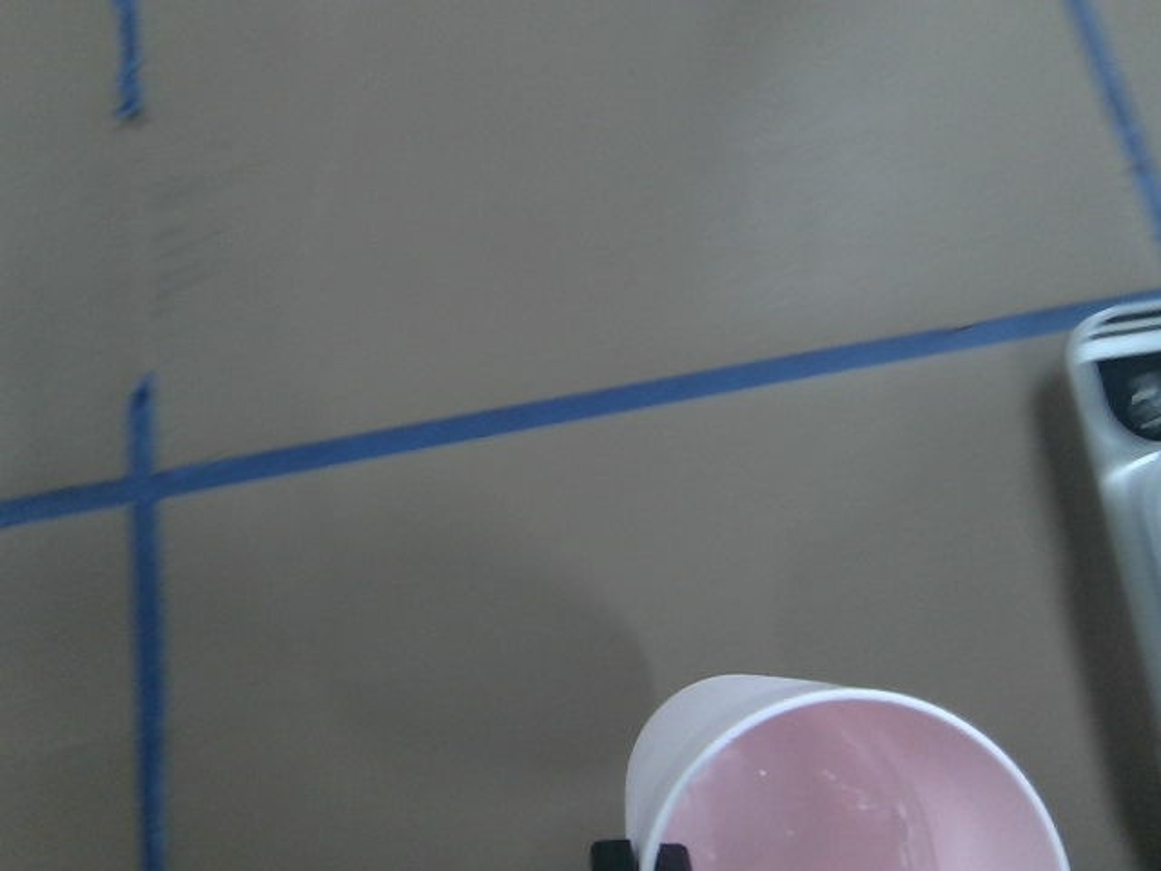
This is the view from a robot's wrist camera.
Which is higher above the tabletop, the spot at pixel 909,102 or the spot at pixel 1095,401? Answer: spot at pixel 1095,401
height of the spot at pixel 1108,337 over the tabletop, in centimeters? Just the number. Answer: 2.2
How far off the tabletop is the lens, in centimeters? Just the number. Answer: 30.0
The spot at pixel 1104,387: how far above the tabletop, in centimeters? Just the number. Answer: 2.2
